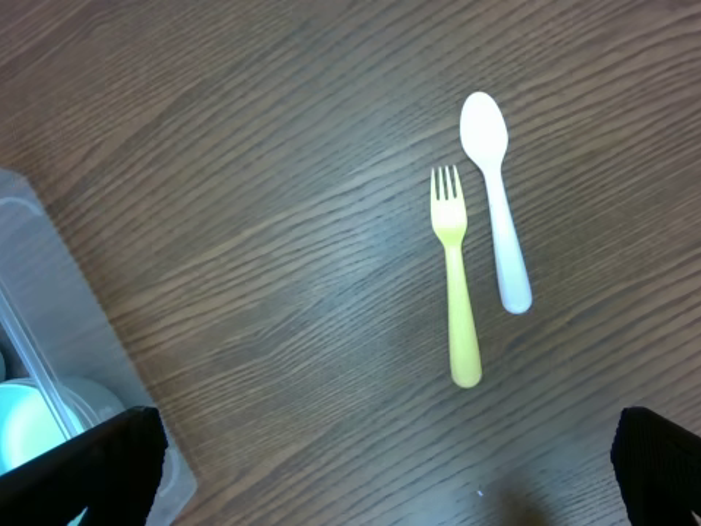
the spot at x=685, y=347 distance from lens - 32 cm
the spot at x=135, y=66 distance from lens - 38 cm
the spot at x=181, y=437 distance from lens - 38 cm
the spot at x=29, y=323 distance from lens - 30 cm
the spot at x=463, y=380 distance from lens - 35 cm
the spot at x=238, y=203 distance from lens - 37 cm
